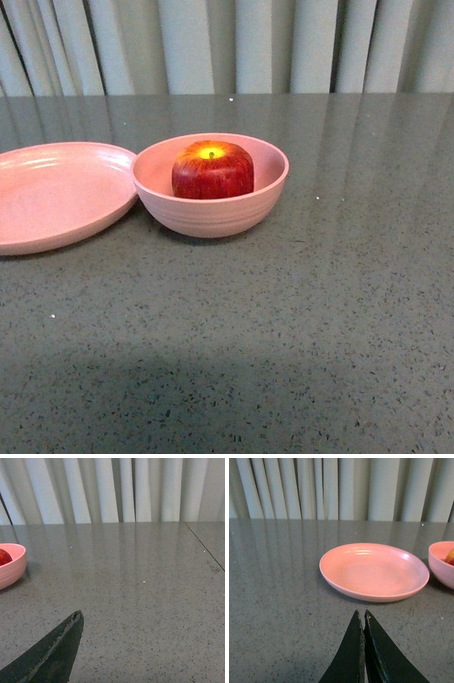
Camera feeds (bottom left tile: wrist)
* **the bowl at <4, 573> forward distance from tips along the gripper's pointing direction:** 7.5in.
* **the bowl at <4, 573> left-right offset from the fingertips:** 9.2in left.
